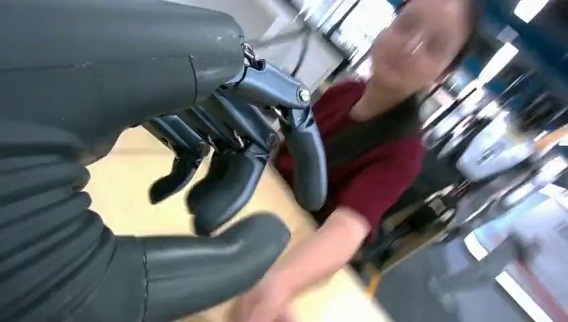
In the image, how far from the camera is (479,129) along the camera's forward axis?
5.637 feet

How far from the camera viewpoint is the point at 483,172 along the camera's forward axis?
1723mm
